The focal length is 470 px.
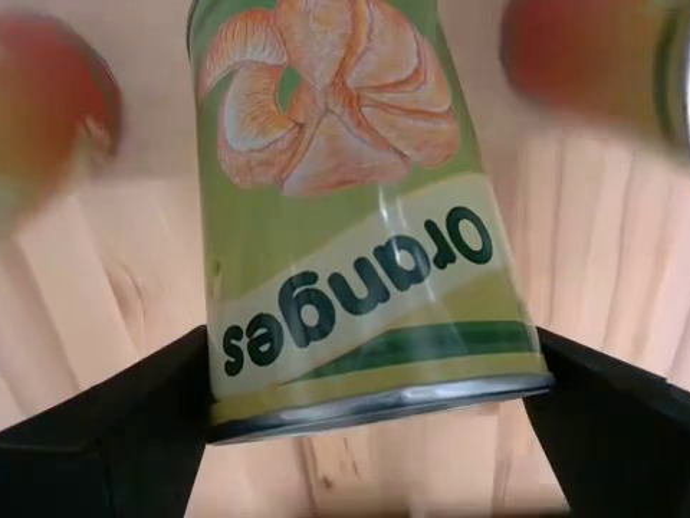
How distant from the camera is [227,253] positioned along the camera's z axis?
3.37 inches

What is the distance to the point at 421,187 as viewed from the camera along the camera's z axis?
0.08 m

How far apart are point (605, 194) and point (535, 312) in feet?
0.27

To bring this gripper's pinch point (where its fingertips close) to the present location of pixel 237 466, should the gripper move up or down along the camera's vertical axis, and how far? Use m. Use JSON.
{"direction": "down", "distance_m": 0.135}

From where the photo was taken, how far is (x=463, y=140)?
0.297 ft

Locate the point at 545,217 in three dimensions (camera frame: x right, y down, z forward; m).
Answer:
(0.112, -0.023, 0.263)

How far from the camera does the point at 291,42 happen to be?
0.296 feet

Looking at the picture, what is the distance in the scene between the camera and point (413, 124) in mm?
86

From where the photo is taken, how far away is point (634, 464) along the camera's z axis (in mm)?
71

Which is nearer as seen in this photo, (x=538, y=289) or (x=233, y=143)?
(x=233, y=143)

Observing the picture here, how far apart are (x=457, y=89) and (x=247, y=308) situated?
0.203 feet

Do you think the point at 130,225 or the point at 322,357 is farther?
the point at 130,225

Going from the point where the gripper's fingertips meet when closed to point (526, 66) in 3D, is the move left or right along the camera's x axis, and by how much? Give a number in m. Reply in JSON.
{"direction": "right", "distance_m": 0.064}

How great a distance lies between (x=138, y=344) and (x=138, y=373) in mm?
231

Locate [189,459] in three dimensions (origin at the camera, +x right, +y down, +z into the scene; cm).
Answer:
(-2.9, 3.8, 8.6)

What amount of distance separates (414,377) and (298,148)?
1.74 inches

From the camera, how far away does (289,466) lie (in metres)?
0.34

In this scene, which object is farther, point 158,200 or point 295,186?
point 158,200

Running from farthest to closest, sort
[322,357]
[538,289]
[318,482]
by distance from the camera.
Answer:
[318,482]
[538,289]
[322,357]

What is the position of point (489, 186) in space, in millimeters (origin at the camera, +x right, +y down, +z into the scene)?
(29, -14, 94)

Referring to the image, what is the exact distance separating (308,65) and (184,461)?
7.7 centimetres

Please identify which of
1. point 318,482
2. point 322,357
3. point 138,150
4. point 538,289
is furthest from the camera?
point 318,482

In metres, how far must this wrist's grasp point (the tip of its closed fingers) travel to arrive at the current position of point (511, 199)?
0.18

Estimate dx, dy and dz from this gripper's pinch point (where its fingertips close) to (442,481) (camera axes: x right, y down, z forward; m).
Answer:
(0.069, 0.154, 0.254)

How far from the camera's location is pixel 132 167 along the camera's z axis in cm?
23.3

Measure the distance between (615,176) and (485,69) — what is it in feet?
0.38

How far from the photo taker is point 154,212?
24.5 centimetres
